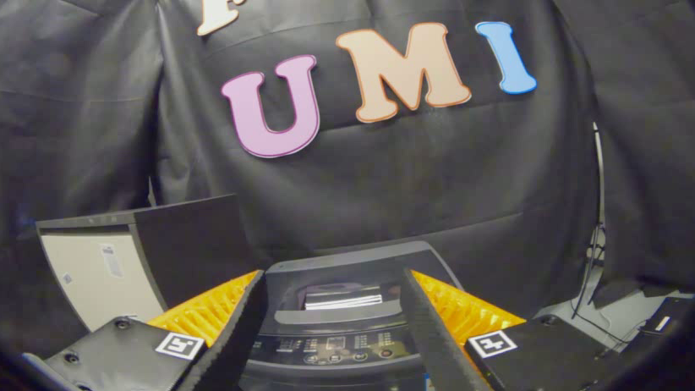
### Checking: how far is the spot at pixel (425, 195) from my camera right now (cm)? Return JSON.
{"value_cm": 74.5}

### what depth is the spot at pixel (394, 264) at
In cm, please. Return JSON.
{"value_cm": 52.1}

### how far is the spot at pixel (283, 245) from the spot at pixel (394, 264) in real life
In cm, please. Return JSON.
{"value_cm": 40.2}

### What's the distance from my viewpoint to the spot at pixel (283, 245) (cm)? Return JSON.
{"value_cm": 80.8}

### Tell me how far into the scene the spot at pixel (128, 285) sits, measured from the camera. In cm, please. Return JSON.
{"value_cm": 27.9}

